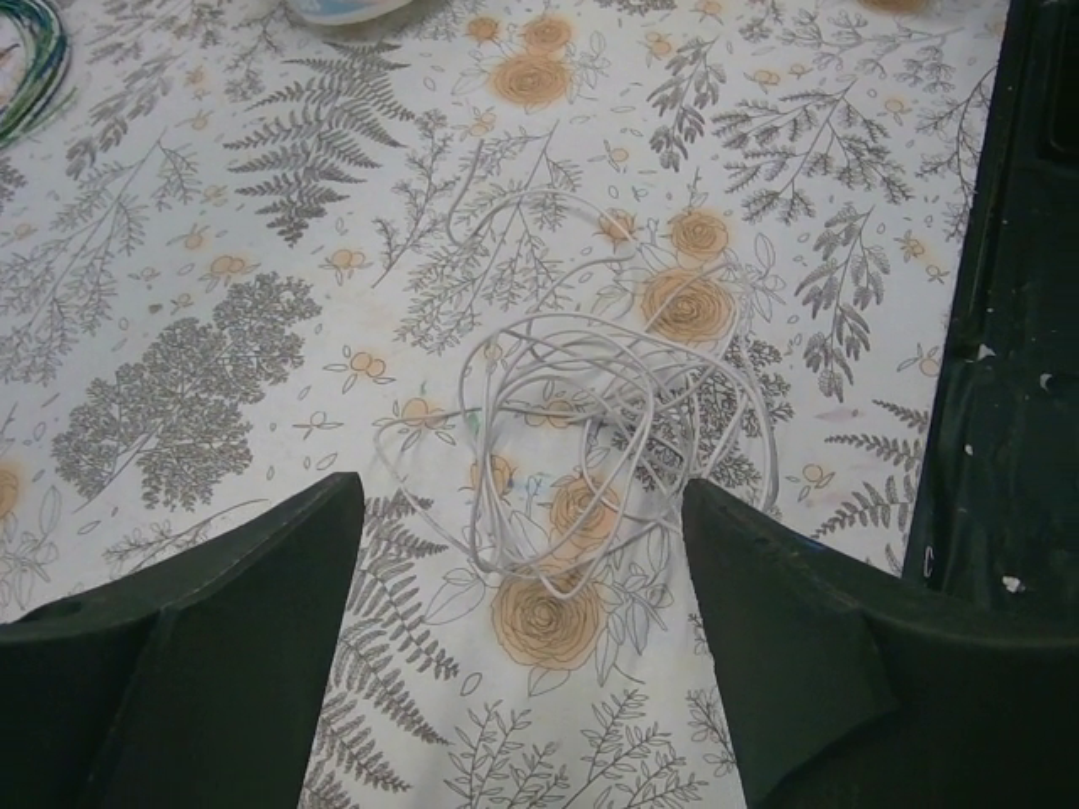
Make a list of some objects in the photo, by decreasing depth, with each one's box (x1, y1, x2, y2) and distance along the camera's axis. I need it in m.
green wire coil: [0, 0, 71, 150]; 0.410 m
white cable: [374, 189, 779, 598]; 0.277 m

